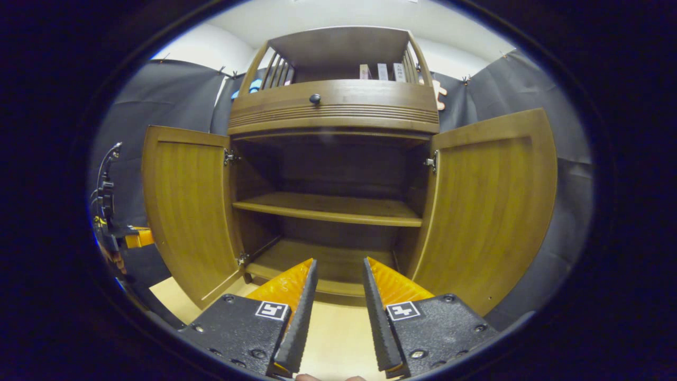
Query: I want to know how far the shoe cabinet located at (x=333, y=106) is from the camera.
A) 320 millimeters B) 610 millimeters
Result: A) 320 millimeters
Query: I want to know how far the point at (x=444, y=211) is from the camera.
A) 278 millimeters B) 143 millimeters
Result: A) 278 millimeters
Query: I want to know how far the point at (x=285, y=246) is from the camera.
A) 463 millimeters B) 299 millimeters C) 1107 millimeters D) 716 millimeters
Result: D) 716 millimeters
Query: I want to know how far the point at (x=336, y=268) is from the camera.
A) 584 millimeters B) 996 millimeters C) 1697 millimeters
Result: A) 584 millimeters
